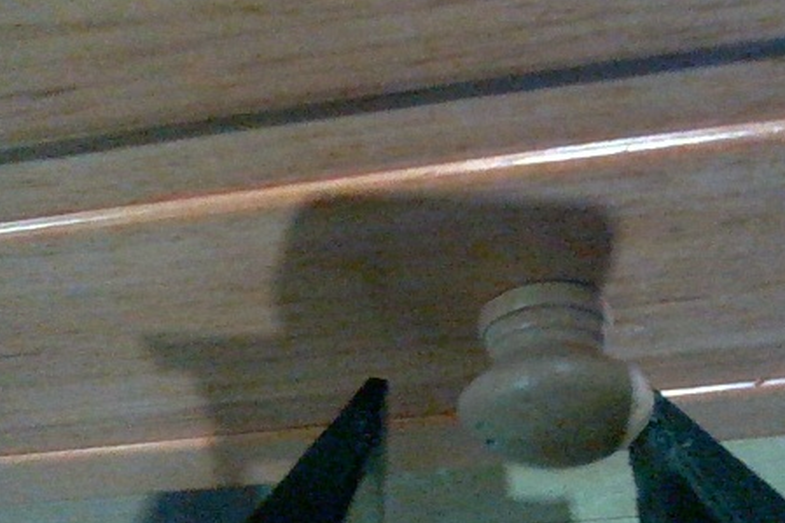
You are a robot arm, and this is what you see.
Check whether the round wooden knob sits less than 5 centimetres away from the jaw tips. Reply YES or NO.
=> YES
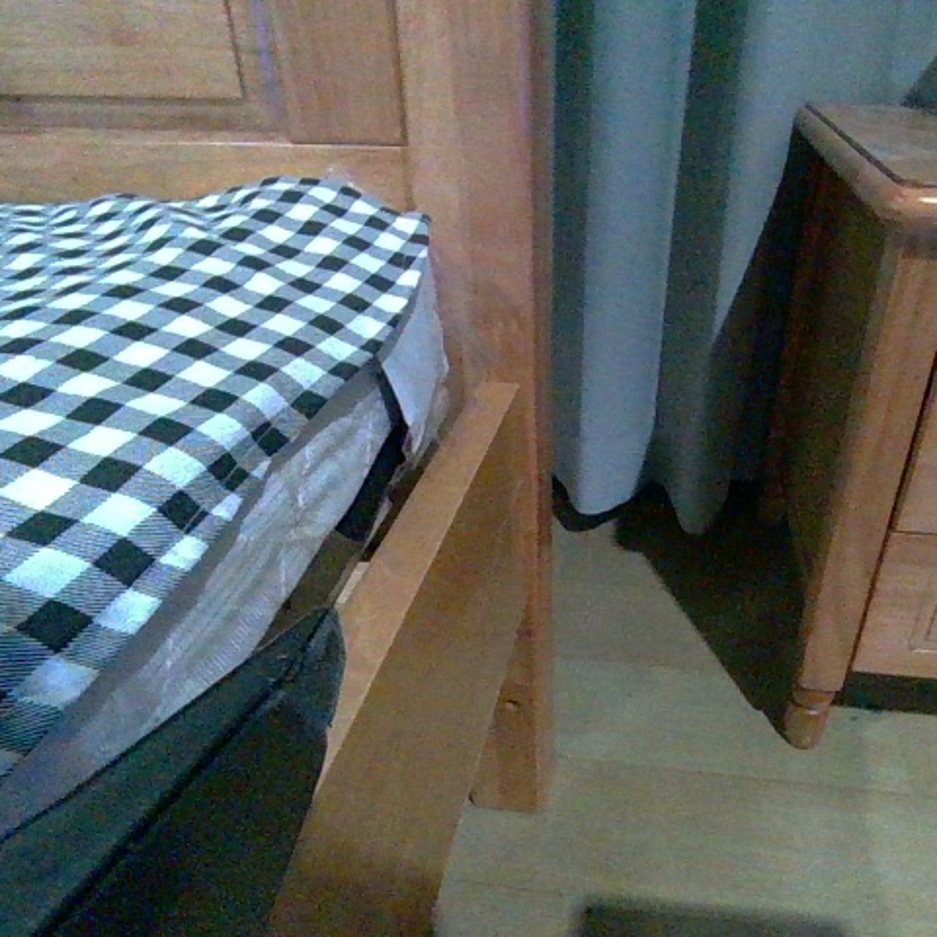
Check whether the black-and-white checked cover near (141, 369) sits less than 30 centimetres away from the jaw tips. Reply YES or NO.
=> YES
